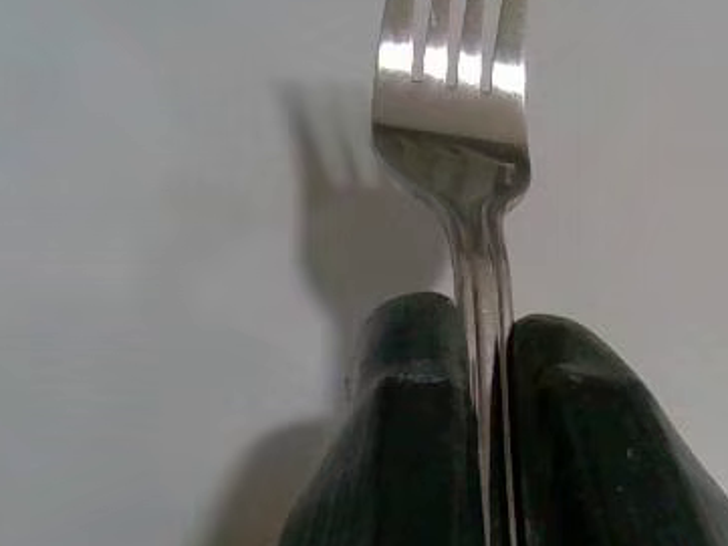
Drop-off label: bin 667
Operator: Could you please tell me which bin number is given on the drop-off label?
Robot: The drop-off label gives bin 667.
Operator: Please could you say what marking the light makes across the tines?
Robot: A bright white band of reflections
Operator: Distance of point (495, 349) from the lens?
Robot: Relative to the camera, point (495, 349) sits at a depth of 0.094 m.
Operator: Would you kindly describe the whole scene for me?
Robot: A silver metal fork is held with its tines pointing towards the top of the photo by two dark gripper fingers. Behind it is a plain, pale grey surface with a soft shadow to the left.
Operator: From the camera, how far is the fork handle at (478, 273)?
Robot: The depth of the fork handle at (478, 273) is 0.105 m.
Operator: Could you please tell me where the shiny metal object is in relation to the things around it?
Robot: The fork is between the two dark gripper fingers, in front of a pale surface.
